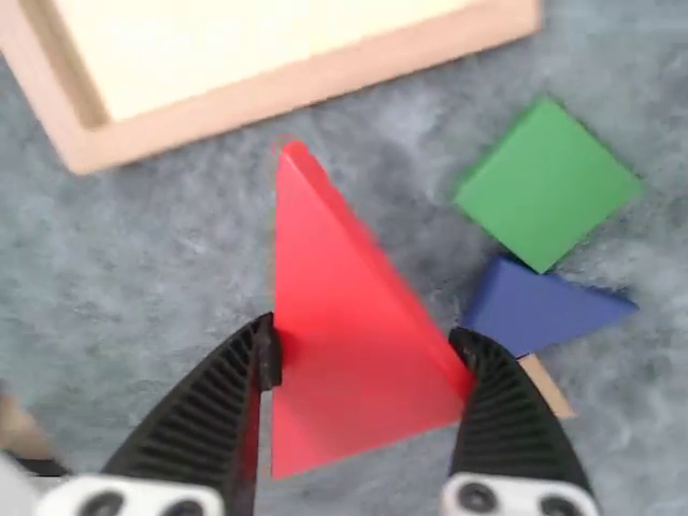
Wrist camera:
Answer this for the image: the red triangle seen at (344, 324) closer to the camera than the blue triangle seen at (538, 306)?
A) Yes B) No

A) Yes

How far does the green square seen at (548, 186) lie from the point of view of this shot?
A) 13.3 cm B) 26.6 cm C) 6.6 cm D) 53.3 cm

A) 13.3 cm

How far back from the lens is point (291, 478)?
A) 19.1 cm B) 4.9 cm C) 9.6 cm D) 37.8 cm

A) 19.1 cm

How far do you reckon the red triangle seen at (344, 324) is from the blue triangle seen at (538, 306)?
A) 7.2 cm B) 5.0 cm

A) 7.2 cm

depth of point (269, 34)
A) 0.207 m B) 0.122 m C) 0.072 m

B) 0.122 m

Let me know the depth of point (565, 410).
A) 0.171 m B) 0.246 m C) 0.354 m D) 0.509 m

A) 0.171 m

